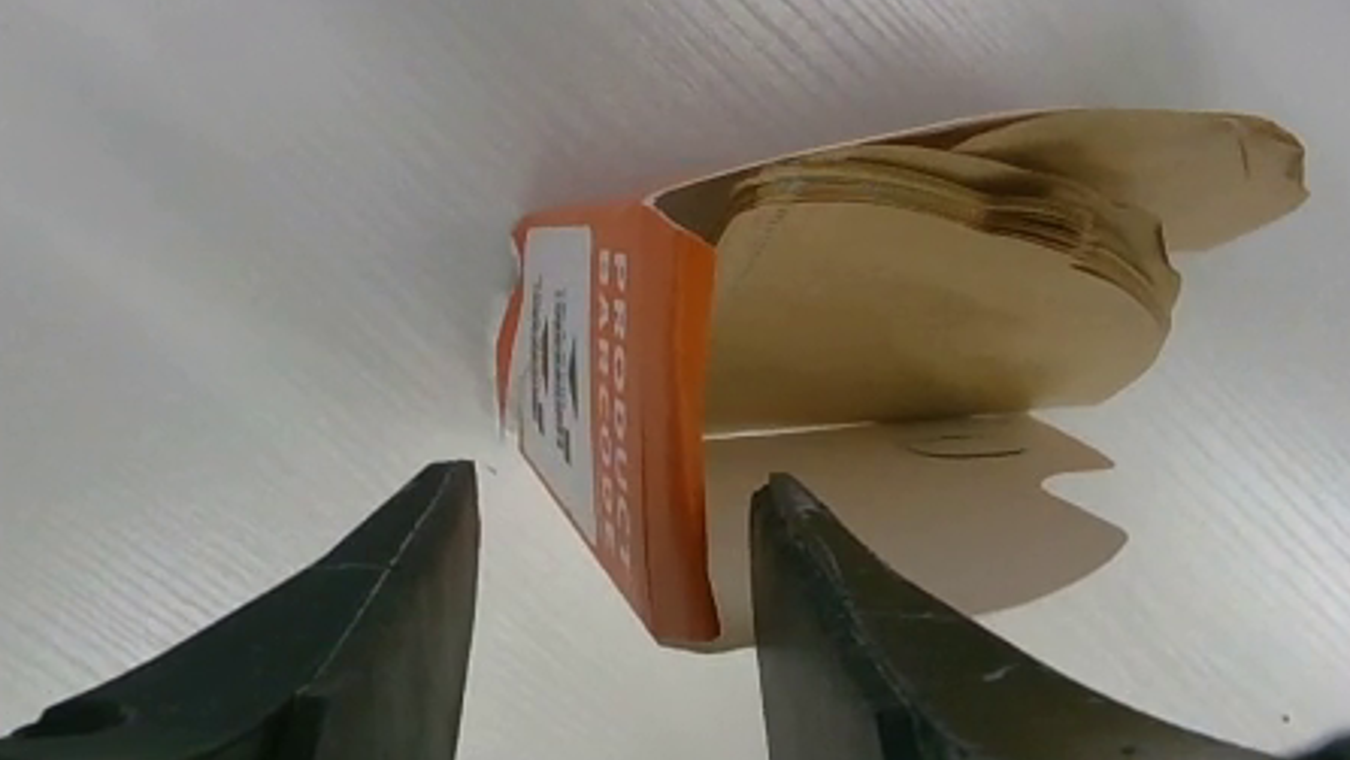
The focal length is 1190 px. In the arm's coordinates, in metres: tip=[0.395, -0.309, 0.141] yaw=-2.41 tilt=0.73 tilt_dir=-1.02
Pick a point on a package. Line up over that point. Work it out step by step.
Package: pixel (849, 319)
Going straight down, the gripper lands at: (607, 505)
Gap right in the picture ~ 0.053 m
Gap up in the picture ~ 0.016 m
Picture right, in the arm's axes = (cos(yaw), sin(yaw)) = (cos(-2.41), sin(-2.41)) = (-0.744, -0.668)
Picture up, in the arm's axes = (-sin(yaw), cos(yaw)) = (0.668, -0.744)
Move = gap right * picture right + gap up * picture up = 0.053 * (-0.744, -0.668) + 0.016 * (0.668, -0.744) = (-0.029, -0.047) m
Goal = tip + move = (0.395, -0.309) + (-0.029, -0.047) = (0.366, -0.356) m
Length of the move = sqrt((-0.029)**2 + (-0.047)**2) = 0.055 m
Lined up already (within 0.02 m)? 0.055 >= 0.02, so no
